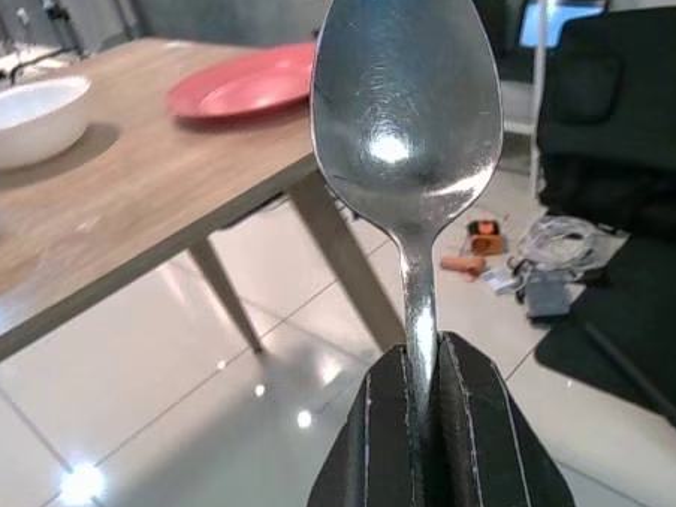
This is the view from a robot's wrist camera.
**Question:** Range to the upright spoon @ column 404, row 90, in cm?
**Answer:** 12.9 cm.

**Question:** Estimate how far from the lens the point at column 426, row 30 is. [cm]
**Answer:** 13.1 cm.

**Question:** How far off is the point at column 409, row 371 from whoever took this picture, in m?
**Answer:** 0.097 m.

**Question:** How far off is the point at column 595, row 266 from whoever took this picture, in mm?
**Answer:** 1270 mm.

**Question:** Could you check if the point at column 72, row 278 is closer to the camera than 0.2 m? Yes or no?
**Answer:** No.

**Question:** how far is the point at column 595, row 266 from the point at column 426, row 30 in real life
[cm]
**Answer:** 126.2 cm.

